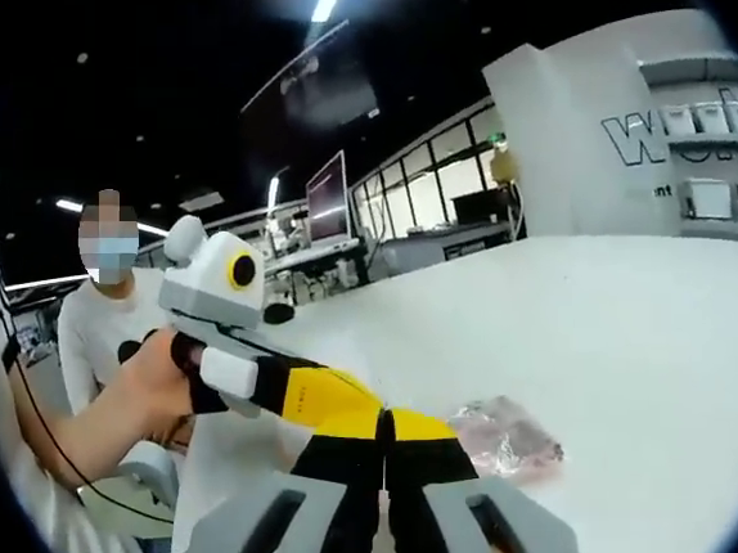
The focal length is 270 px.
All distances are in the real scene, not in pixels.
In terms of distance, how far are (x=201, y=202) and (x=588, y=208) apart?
6.11 metres

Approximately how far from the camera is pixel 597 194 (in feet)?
5.67

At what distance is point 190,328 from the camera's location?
0.14 meters

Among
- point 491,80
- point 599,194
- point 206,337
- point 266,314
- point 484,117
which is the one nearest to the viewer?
point 206,337

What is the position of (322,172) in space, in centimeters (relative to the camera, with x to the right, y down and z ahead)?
(-14.9, -32.8, 81.0)

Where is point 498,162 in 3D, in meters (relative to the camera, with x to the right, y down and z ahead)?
(1.247, -1.122, 2.275)

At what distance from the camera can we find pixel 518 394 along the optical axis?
0.584ft

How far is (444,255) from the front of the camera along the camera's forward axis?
224.7 centimetres

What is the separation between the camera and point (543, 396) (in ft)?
0.53

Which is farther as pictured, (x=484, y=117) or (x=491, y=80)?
(x=484, y=117)

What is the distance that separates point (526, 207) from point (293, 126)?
8.046 feet

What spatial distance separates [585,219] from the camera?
6.197 ft

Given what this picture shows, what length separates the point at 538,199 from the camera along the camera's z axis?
2.23 metres

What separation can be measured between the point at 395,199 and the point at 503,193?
3069 millimetres

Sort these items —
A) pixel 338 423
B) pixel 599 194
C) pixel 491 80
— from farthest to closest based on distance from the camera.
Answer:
1. pixel 491 80
2. pixel 599 194
3. pixel 338 423

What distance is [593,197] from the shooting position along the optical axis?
1768mm

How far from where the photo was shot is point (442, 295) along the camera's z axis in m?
0.51

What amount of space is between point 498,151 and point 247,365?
2.82 m

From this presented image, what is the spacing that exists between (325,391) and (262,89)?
3.384ft

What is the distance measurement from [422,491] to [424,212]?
485.9 centimetres

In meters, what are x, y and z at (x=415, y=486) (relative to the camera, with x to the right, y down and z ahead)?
(0.012, 0.057, 0.057)

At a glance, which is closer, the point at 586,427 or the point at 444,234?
the point at 586,427

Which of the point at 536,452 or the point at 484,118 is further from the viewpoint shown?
the point at 484,118
